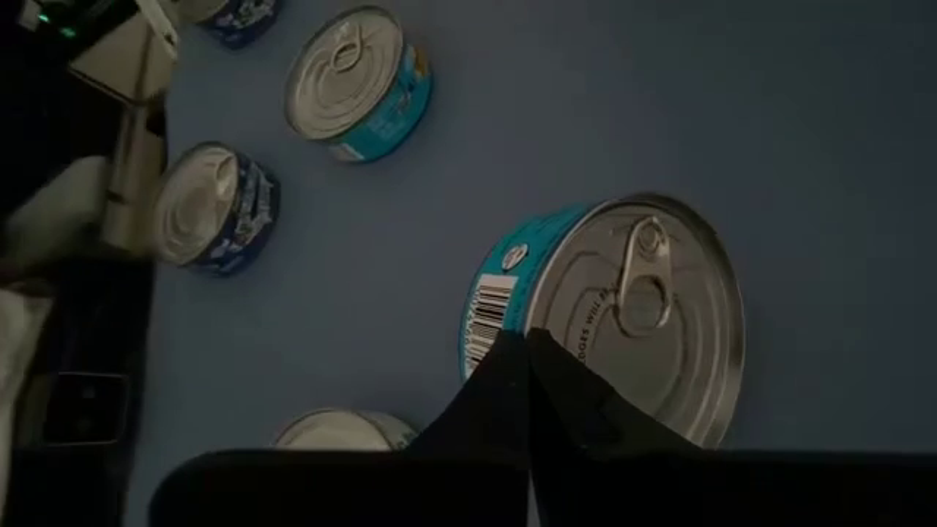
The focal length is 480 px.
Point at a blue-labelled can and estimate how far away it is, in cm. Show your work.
Position in the image: (215, 211)
Endpoints: (198, 270), (234, 151)
Apparent size = √((234 - 198)² + (270 - 151)²) = 124 px
Real size ≈ 7.7 cm
Depth = focal length · real size / apparent size = 480 · 7.7 / 124 = 29.8 cm
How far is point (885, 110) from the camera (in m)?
0.168
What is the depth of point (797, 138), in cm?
17.9
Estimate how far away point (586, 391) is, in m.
0.073
